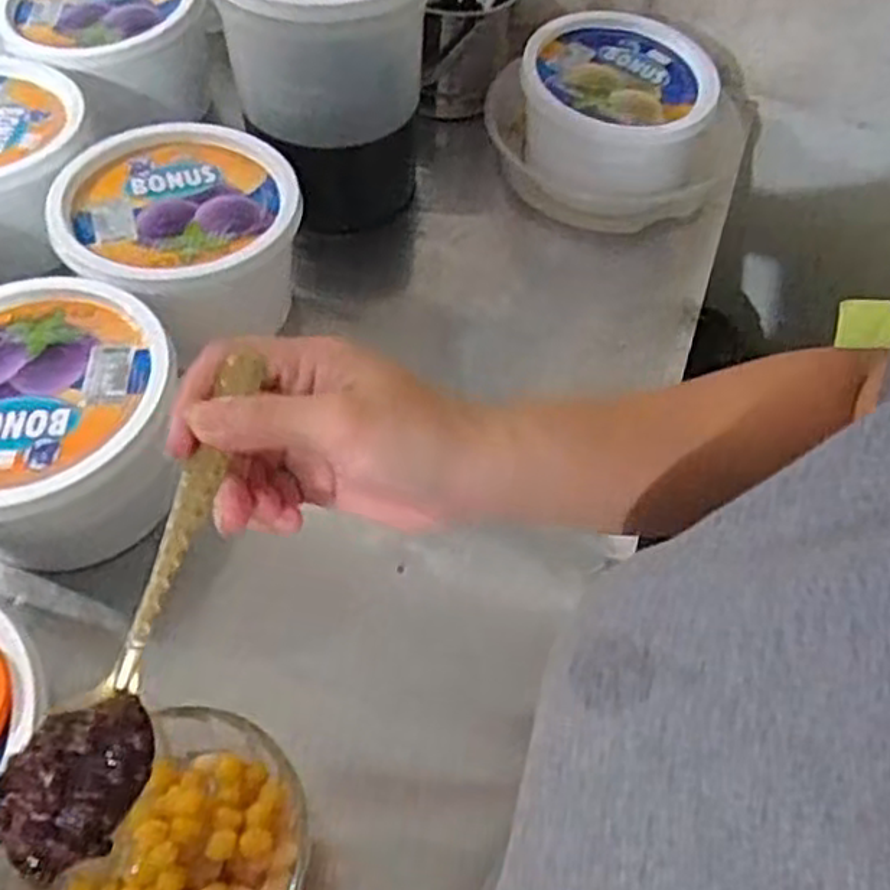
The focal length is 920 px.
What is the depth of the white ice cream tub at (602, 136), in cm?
84.3
